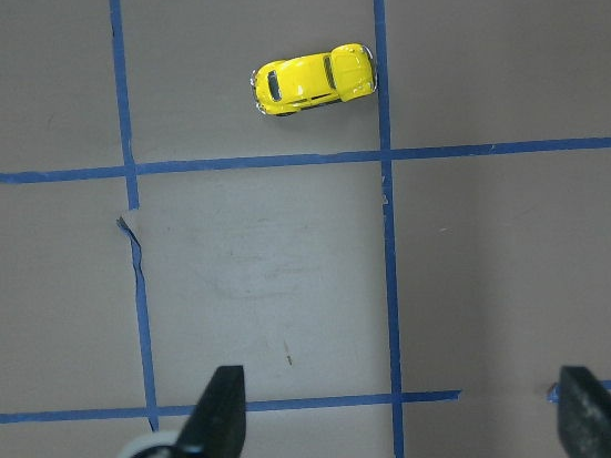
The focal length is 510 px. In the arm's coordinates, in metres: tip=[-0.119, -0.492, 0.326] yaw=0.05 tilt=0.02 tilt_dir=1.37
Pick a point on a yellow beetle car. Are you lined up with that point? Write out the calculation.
Yellow beetle car: pixel (286, 87)
Where the gripper would land: (369, 224)
Error right in the image: about -0.072 m
Error up in the image: about 0.128 m
Image right, in the arm's axes = (cos(yaw), sin(yaw)) = (cos(0.05), sin(0.05)) = (0.999, 0.050)
Image up, in the arm's axes = (-sin(yaw), cos(yaw)) = (-0.050, 0.999)
Move = error right * image right + error up * image up = -0.072 * (0.999, 0.050) + 0.128 * (-0.050, 0.999) = (-0.078, 0.124) m
New position = tip + move = (-0.119, -0.492) + (-0.078, 0.124) = (-0.197, -0.368) m
Length of the move = sqrt((-0.078)^2 + 0.124^2) = 0.146 m
Lined up (within 0.02 m)? 0.146 >= 0.02, so no
